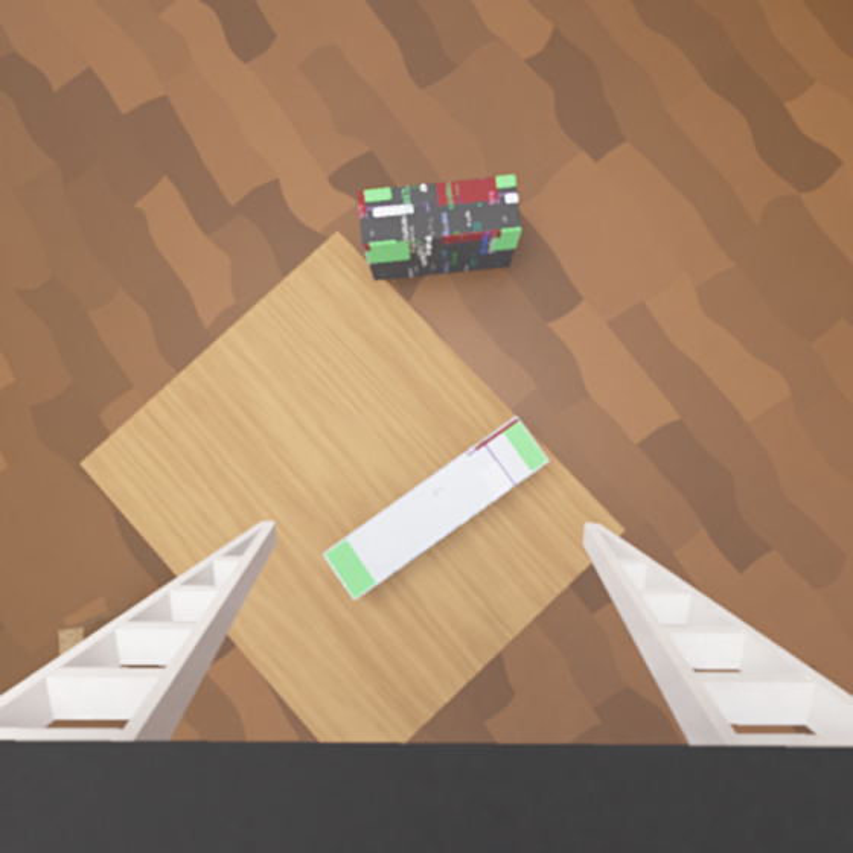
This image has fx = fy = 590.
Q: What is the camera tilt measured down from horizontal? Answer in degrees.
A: 84
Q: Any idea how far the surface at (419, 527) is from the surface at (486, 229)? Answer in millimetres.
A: 161
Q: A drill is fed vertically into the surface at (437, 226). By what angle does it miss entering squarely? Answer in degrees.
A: 0
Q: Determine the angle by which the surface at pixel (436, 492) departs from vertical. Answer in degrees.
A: 90
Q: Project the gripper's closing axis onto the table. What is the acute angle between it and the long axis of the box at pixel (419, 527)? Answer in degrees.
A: 36
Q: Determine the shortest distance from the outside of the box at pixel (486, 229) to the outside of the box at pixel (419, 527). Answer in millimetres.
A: 95
